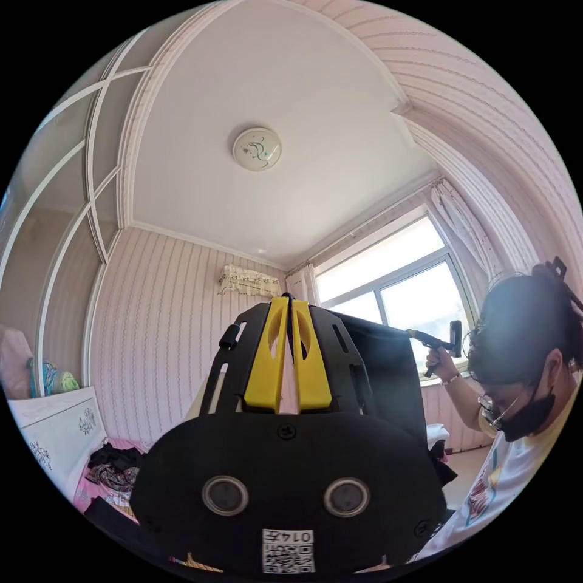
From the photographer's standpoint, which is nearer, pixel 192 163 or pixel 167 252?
pixel 192 163

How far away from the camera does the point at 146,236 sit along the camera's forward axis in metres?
1.83

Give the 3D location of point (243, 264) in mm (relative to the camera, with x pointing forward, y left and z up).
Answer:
(2752, 828, 556)

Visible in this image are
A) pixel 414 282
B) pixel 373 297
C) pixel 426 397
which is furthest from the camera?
pixel 373 297

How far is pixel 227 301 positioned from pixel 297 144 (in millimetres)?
2097

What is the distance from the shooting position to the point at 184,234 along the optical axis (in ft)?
7.15

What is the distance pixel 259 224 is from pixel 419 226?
88.28 inches

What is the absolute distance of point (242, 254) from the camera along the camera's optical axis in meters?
2.81

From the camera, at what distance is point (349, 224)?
7.902 ft

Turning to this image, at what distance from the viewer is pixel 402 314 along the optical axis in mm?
1870

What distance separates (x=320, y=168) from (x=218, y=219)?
1.47 metres

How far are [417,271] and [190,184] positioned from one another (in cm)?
291.6

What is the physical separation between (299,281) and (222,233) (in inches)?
59.70

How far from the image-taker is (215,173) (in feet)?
4.86

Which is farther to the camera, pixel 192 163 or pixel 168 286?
pixel 168 286

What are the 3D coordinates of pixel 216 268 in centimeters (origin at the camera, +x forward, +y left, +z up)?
(238.8, 115.1, 43.5)

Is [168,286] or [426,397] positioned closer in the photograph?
[426,397]

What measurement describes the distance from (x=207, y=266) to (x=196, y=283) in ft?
1.19

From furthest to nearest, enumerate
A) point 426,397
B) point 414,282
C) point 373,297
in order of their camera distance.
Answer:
point 373,297, point 414,282, point 426,397

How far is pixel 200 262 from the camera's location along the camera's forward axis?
2256 millimetres

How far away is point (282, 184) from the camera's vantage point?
1745 millimetres

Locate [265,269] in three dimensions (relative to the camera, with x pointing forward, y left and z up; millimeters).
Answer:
(3014, 509, 510)

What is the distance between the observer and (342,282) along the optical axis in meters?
2.57
